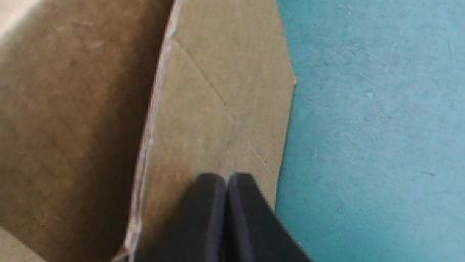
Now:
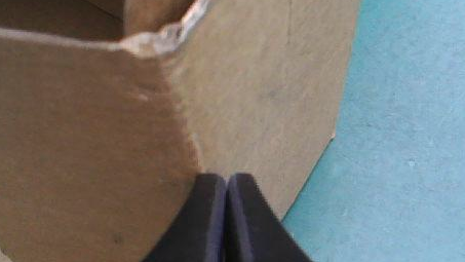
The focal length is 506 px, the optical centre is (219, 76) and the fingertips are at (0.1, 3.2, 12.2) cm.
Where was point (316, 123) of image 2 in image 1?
[275, 100]
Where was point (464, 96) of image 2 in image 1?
[414, 14]
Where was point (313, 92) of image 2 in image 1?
[263, 89]
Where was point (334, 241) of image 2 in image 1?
[309, 182]
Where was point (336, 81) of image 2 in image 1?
[279, 57]
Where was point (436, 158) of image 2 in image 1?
[393, 85]
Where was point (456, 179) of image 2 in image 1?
[413, 102]
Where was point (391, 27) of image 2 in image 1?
out of view
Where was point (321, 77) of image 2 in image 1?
[265, 72]
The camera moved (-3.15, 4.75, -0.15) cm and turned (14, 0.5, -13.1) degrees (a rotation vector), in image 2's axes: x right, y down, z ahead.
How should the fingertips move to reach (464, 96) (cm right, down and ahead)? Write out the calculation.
Same point in image 1: (414, 14)
Lens distortion: small
Without the rotation = (414, 14) rotated by (-14, -0.5, 13.1) degrees = (406, 183)
Parallax in y = 183 - 96 = 87 px
Pixels from centre = 183 - 76 = 107 px
Depth = (focal length * move down - pixels from centre * move ahead) / parallax = (506 * 4.75 - 107 * (-0.15)) / 87 = (2403.5 - (-16.05)) / 87 = 2419.55 / 87 = 27.8 cm
Right of the camera ≈ 13.3 cm
Down from the camera ≈ 1.0 cm
Offset = (right, down, depth) - fingertips = (13.3, 1.0, 27.8) - (0.1, 3.2, 12.2) = (13.2, -2.2, 15.6) cm
Between the fingers? no
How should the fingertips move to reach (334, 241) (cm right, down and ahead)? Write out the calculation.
Same point in image 1: (309, 182)
Lens distortion: small
Without the rotation = (309, 182) rotated by (-14, -0.5, 13.1) degrees = (269, 339)
Parallax in y = 339 - 241 = 98 px
Pixels from centre = 339 - 76 = 263 px
Depth = (focal length * move down - pixels from centre * move ahead) / parallax = (506 * 4.75 - 263 * (-0.15)) / 98 = (2403.5 - (-39.45)) / 98 = 2442.95 / 98 = 24.9 cm
Right of the camera = (x - centre x) * depth / focal length = (334 - 219) * 24.9 / 506 = 5.7 cm
Down from the camera = (y - centre y) * depth / focal length = (241 - 76) * 24.9 / 506 = 8.1 cm
Offset = (right, down, depth) - fingertips = (5.7, 8.1, 24.9) - (0.1, 3.2, 12.2) = (5.6, 4.9, 12.7) cm
Between the fingers? no
